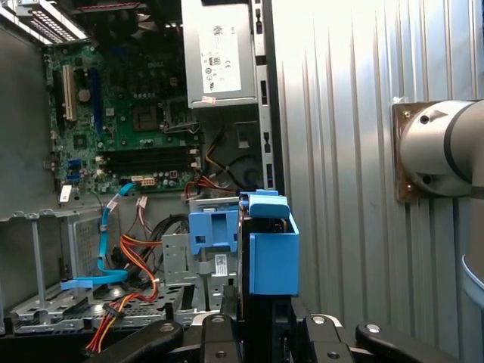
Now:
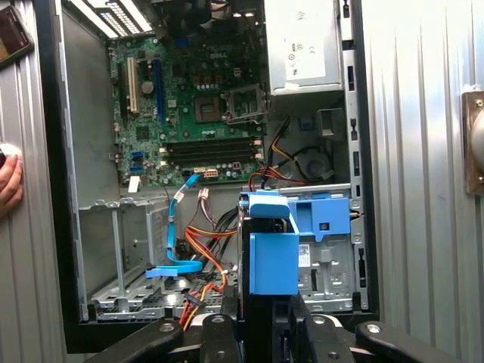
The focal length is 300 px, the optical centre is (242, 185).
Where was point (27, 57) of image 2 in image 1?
out of view
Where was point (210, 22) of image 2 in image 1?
[139, 32]
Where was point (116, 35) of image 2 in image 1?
[50, 42]
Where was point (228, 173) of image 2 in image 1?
[165, 181]
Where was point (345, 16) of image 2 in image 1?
[259, 32]
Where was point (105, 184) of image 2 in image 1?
[39, 192]
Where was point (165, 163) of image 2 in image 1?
[101, 172]
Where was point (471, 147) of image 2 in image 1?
[400, 157]
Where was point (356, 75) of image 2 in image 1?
[268, 89]
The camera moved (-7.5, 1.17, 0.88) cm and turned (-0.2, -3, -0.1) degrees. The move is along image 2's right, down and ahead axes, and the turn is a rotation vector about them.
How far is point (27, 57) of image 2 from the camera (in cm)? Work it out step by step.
Same point in image 1: out of view, so can't triangulate
Depth: about 51.5 cm
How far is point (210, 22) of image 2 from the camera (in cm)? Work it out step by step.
Same point in image 1: (139, 32)
Lens distortion: small
Without the rotation = (139, 32) rotated by (0.2, 3, 0.1) degrees = (156, 33)
Disparity in x = 156 - 210 = -54 px
Pixels from centre = 156 - 242 = -86 px
Depth = (focal length * move right - pixels from centre * move ahead) / disparity = (300 * (-7.5) - (-86) * 0.88) / (-54) = (-2250 - (-75.68)) / (-54) = -2174.32 / (-54) = 40.3 cm
